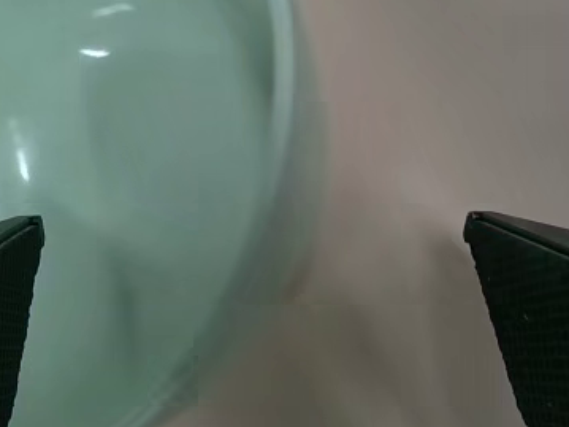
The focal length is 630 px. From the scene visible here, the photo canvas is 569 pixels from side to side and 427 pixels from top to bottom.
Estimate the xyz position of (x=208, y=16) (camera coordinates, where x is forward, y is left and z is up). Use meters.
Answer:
(0.152, 0.019, 0.049)

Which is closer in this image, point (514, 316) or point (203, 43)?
point (514, 316)

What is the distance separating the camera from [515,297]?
95mm

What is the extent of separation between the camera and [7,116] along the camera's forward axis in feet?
0.564

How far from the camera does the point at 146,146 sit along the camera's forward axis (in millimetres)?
160

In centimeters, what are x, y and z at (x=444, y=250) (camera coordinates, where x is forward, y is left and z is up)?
(12.3, -3.0, -0.7)

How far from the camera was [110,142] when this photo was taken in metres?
0.166

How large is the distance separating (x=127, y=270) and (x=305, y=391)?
5.5cm

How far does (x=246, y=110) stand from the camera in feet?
0.472

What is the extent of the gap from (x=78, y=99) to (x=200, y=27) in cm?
4.3

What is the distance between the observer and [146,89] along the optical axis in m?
0.162

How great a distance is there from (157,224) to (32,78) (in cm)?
6.0

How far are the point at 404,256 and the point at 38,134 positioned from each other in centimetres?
10.9

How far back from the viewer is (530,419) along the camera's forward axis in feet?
0.304

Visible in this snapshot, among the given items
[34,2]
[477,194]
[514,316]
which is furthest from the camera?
[34,2]

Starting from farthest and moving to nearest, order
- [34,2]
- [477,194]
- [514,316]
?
[34,2] > [477,194] > [514,316]

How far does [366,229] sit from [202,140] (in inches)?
1.83

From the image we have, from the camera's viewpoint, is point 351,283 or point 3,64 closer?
point 351,283

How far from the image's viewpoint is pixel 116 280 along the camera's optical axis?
0.517 ft

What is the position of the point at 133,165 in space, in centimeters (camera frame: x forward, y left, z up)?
(16.1, 4.0, 1.3)

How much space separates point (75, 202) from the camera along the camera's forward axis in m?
0.168

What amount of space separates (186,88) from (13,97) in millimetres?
55
